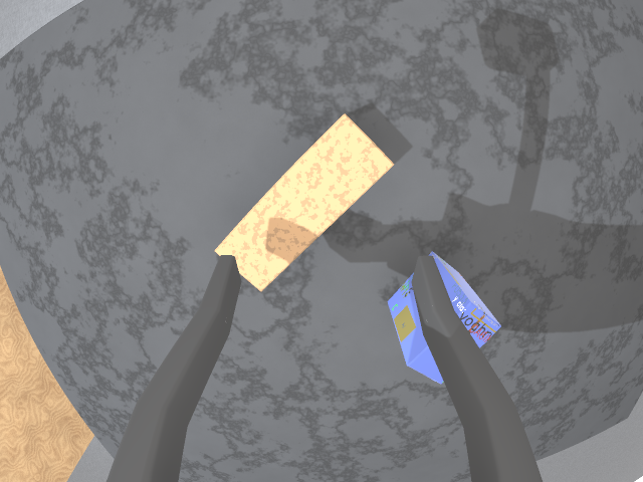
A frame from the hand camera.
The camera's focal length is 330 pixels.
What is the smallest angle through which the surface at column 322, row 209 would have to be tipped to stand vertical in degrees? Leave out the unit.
90
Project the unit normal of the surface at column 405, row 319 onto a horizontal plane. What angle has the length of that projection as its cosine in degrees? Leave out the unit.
0
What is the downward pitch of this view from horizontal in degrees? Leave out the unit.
70
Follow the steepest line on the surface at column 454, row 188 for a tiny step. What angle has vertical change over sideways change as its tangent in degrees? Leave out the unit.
0
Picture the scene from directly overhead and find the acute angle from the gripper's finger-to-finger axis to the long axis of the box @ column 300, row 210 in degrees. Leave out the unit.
45
